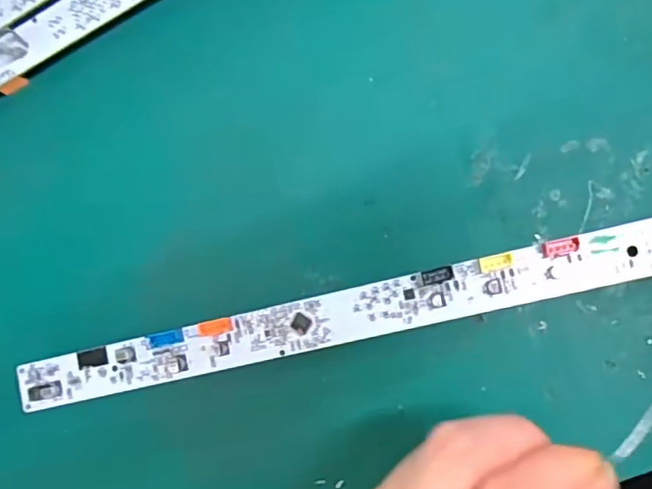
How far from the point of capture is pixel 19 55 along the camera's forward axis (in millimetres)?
267

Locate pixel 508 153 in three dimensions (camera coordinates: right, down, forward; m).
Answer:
(0.077, -0.038, 0.243)

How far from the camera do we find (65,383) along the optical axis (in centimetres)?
25.5

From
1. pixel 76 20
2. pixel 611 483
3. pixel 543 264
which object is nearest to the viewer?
pixel 611 483

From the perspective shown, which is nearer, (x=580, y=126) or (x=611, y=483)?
(x=611, y=483)

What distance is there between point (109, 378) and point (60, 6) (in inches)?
6.64

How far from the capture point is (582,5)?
236 mm

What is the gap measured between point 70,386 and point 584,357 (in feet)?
0.720

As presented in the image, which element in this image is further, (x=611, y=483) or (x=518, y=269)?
(x=518, y=269)

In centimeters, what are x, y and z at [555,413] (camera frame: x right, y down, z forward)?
(9.3, 6.9, 23.0)

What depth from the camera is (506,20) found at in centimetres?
24.4

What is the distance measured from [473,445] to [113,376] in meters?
0.160

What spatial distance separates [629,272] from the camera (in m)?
0.218

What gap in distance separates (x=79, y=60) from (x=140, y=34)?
3.1 cm

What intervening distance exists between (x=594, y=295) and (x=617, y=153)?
0.058 meters

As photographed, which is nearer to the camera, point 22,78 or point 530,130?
point 530,130

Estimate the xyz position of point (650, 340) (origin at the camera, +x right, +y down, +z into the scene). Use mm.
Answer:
(130, 39, 227)

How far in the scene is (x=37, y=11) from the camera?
0.267 meters

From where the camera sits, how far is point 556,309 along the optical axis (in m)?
0.232

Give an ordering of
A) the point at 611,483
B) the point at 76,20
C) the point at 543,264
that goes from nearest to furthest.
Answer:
the point at 611,483, the point at 543,264, the point at 76,20

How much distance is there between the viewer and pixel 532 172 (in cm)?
23.9

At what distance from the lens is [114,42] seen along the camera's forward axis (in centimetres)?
27.0
